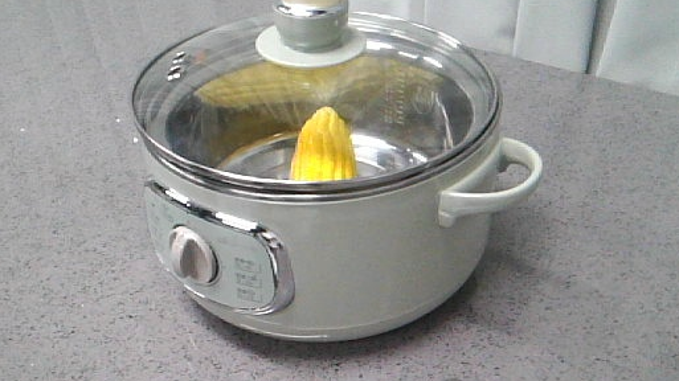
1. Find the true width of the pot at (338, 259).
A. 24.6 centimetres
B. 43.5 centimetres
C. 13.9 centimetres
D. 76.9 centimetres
A
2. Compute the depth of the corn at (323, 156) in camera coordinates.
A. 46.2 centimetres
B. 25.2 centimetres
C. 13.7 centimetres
A
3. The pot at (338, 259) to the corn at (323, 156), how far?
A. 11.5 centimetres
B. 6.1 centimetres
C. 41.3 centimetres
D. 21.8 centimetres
A
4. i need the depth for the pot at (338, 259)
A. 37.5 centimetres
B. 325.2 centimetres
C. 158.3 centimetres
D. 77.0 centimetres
A
